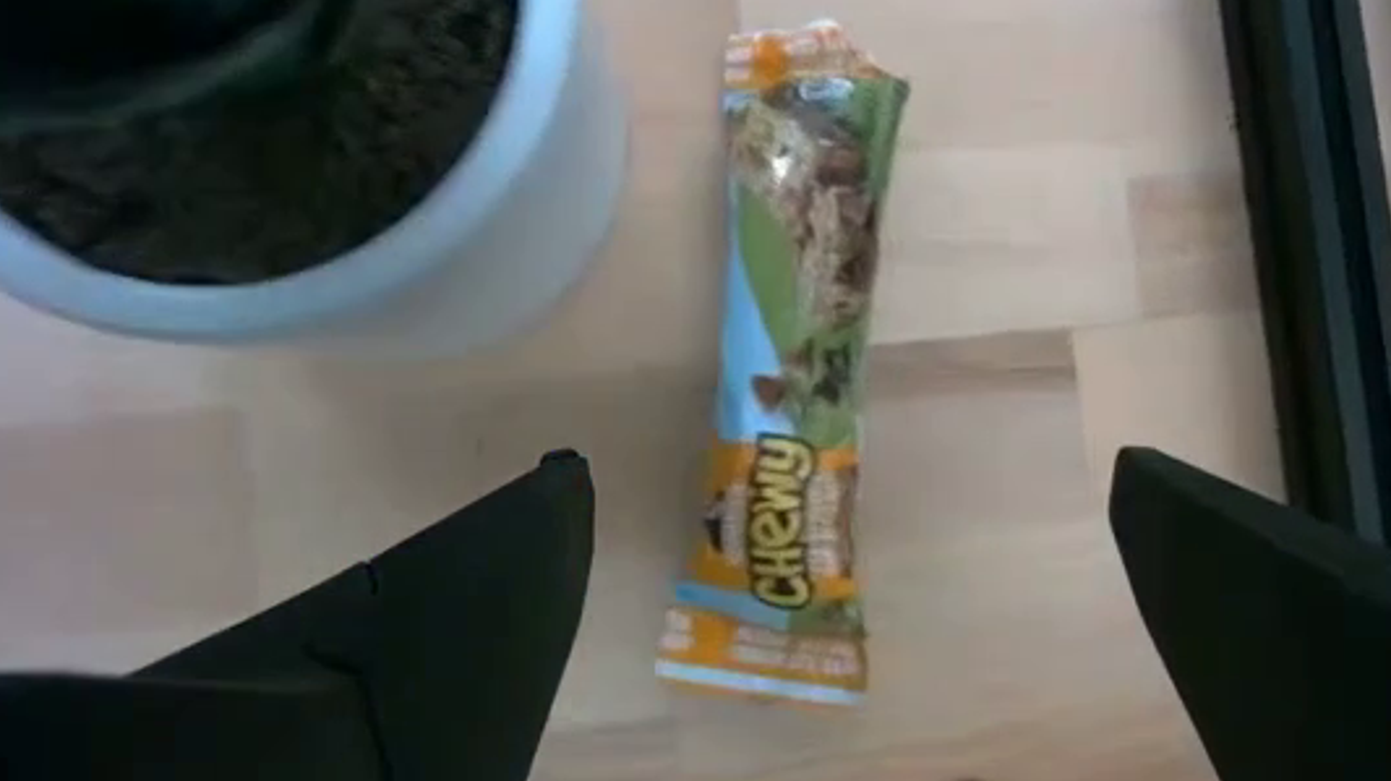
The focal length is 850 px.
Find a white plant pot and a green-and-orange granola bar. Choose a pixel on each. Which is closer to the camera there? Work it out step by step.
White plant pot: at (309, 147), depth ≈ 11.2 cm
Green-and-orange granola bar: at (789, 474), depth ≈ 16.7 cm
Comparison: 11.2 < 16.7
Answer: white plant pot
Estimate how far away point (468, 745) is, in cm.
7.2
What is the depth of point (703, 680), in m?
0.172
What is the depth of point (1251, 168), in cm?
20.0
